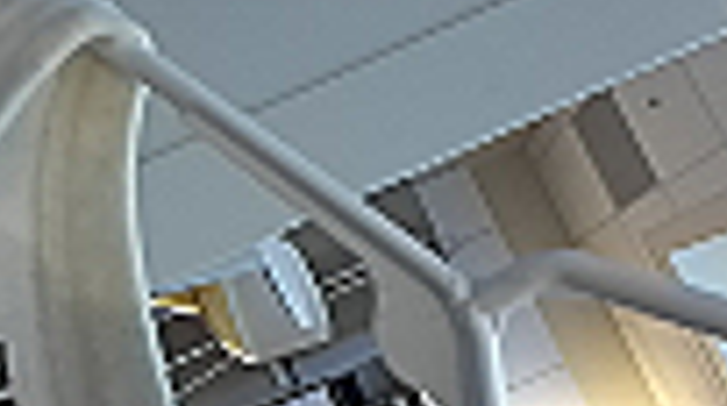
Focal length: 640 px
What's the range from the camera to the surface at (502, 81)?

about 0.542 m

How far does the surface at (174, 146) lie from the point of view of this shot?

about 0.517 m

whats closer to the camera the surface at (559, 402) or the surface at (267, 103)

the surface at (267, 103)

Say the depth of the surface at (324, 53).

about 0.548 m

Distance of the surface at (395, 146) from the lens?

about 0.539 m

